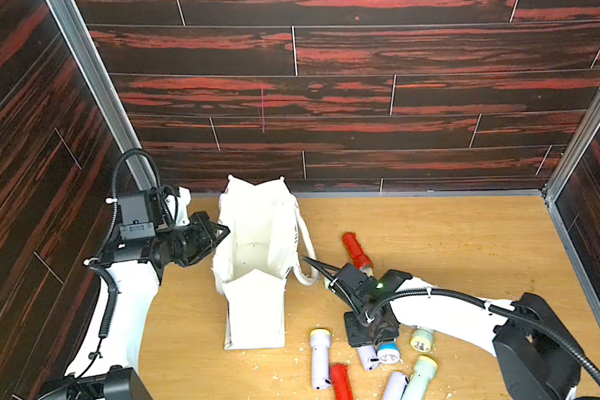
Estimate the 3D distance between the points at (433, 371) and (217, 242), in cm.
51.1
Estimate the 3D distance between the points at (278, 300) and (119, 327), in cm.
31.7
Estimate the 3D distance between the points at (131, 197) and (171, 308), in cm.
43.7
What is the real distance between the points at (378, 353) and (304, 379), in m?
0.17
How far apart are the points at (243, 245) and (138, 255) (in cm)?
49.9
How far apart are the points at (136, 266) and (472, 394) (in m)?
0.69
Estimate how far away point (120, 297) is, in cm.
51.5
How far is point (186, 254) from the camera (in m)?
0.71
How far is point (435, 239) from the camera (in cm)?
111.0
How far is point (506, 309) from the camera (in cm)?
50.9
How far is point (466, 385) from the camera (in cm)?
86.9
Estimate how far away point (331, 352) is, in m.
0.92
